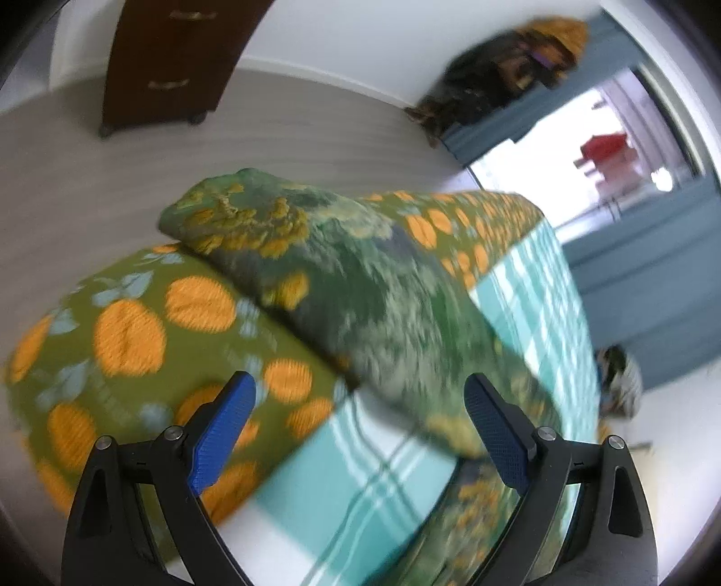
**Locate an orange-print green quilt with one point.**
x=126, y=325

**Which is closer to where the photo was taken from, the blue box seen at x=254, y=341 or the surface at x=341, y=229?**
This photo doesn't show any blue box.

